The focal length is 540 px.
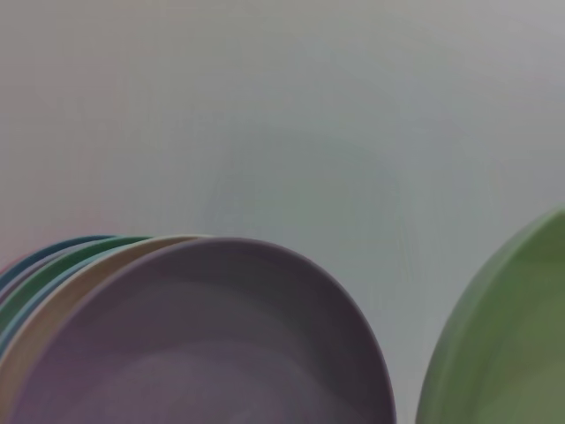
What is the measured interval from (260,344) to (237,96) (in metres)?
0.265

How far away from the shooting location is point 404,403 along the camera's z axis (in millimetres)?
494

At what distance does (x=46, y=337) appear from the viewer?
219 mm

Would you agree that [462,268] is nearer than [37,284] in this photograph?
No

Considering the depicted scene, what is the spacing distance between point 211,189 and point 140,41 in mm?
133

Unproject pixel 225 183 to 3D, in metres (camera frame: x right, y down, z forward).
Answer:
(-0.044, -0.027, 0.464)

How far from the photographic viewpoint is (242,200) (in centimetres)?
46.6

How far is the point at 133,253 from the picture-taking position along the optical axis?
23.9 cm

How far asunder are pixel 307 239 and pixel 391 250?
8.3 cm

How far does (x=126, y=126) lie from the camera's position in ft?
1.445

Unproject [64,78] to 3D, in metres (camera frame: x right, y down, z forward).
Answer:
(-0.165, -0.106, 0.422)

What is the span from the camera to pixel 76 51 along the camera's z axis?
42.6cm

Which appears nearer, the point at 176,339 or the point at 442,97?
the point at 176,339

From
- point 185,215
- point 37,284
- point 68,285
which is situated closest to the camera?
point 68,285

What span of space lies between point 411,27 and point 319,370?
0.377 meters

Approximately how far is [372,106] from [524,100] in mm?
173

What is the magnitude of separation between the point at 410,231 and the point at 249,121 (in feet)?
0.600

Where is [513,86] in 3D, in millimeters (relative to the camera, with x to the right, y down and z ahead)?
(243, -132, 557)

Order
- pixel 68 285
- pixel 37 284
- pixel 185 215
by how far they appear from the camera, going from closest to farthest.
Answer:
pixel 68 285
pixel 37 284
pixel 185 215

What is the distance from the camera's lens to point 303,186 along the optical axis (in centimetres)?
48.4

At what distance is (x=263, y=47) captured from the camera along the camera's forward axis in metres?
0.480

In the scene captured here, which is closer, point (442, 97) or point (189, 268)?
point (189, 268)

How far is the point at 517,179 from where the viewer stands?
21.68 inches
